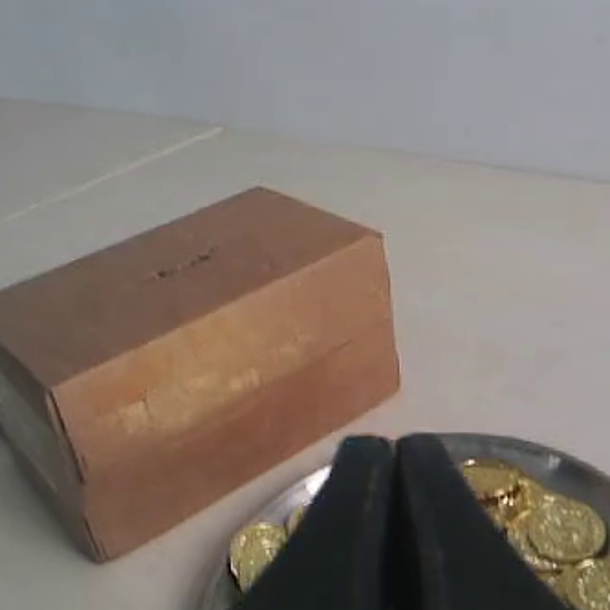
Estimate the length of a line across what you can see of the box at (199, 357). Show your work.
Real span ≈ 15.7 cm
Opposite edges: (148, 232), (248, 478)
Span in pixels = √((248 − 148)² + (478 − 232)²) = 266 px
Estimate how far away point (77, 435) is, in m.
0.413
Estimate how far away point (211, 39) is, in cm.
105.2
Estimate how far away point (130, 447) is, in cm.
43.3
